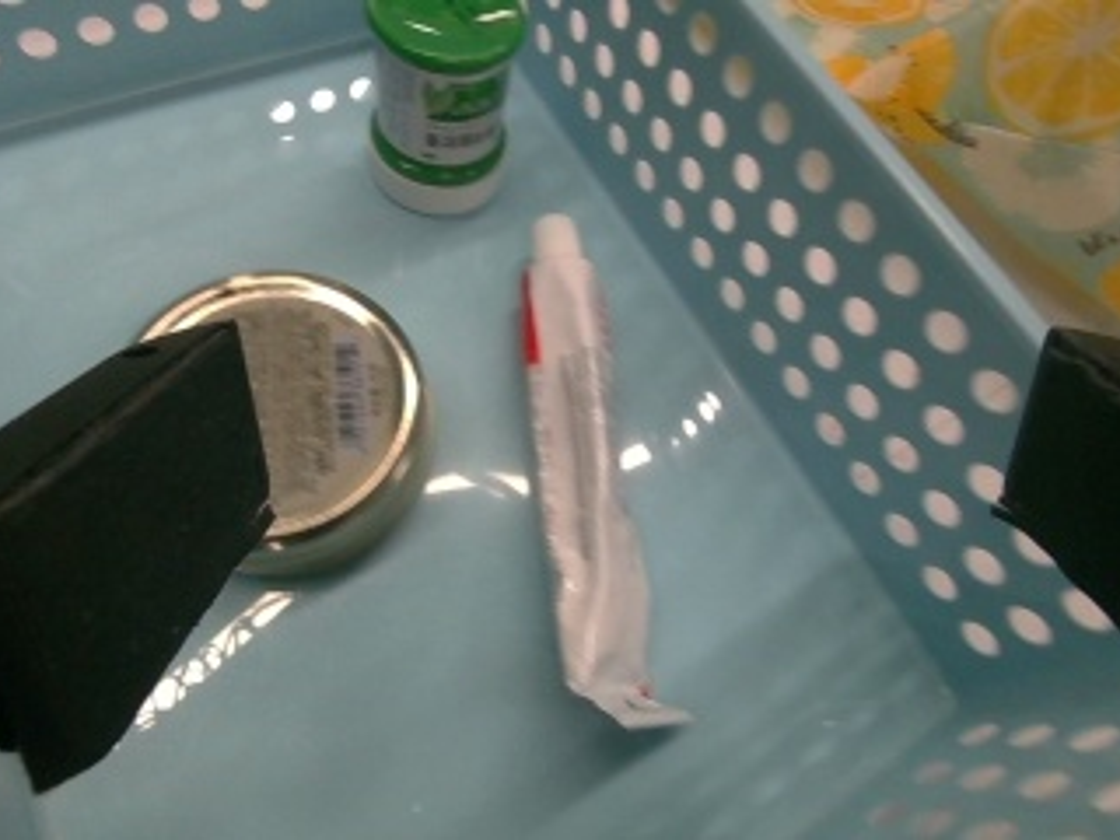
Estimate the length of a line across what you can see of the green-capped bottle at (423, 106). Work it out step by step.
Physical size ≈ 3.5 cm
Edge pixels: (372, 106), (502, 106)
Apparent size = 502 − 372 = 130 px
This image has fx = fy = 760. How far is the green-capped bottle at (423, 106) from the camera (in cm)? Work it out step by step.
Distance = focal length × physical size / apparent size = 760 × 3.5 / 130 = 20.5 cm
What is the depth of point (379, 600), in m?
0.18
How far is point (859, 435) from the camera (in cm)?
18.3
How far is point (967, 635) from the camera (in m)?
0.18
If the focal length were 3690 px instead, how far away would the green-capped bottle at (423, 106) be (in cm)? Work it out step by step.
Distance = focal length × physical size / apparent size = 3690 × 3.5 / 130 = 99.3 cm
